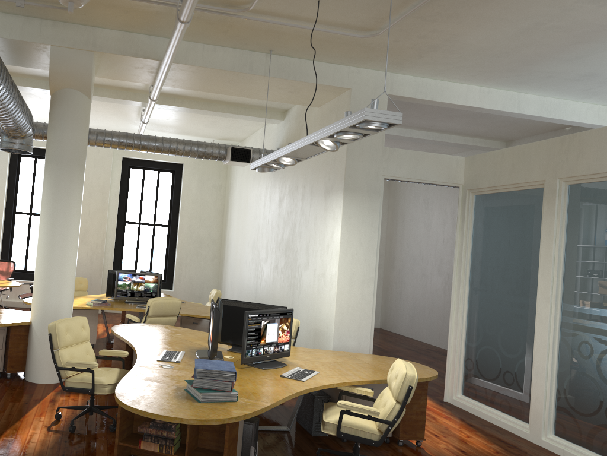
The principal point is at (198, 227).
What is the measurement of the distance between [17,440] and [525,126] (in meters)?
9.44

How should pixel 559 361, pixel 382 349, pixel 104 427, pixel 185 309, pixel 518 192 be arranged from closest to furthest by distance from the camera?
pixel 104 427 < pixel 559 361 < pixel 518 192 < pixel 185 309 < pixel 382 349

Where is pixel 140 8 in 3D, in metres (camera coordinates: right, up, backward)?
(-0.64, 2.43, -5.84)

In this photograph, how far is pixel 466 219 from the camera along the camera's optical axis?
726 cm

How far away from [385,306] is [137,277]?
806cm

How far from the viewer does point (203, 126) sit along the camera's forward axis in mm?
11359

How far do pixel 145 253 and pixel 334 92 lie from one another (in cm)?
1489

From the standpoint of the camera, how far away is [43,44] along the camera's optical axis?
6.37 metres

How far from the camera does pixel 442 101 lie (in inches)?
288

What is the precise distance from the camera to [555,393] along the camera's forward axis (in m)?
5.70

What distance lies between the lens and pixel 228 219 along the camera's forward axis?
13.3 metres

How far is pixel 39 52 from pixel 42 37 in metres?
0.36

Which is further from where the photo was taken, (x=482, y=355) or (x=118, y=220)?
(x=118, y=220)

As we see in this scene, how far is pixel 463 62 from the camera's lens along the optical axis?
261 inches

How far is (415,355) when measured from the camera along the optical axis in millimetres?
10728

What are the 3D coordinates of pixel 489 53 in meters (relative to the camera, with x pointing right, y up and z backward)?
(3.48, 2.08, -6.28)

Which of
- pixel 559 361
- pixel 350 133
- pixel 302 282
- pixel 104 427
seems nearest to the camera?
pixel 350 133

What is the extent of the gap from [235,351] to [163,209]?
53.0 feet

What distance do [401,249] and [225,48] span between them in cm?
916

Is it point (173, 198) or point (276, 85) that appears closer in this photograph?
point (276, 85)

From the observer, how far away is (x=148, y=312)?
799 centimetres

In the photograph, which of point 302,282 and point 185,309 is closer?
point 302,282

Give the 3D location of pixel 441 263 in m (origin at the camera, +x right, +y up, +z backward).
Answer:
(5.65, -0.82, -12.19)
